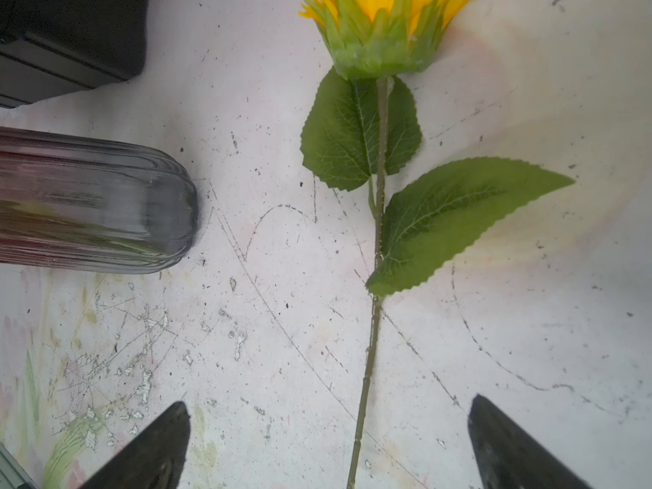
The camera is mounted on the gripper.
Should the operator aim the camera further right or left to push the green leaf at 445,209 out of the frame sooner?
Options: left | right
left
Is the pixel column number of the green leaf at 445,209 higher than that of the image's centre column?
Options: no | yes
yes
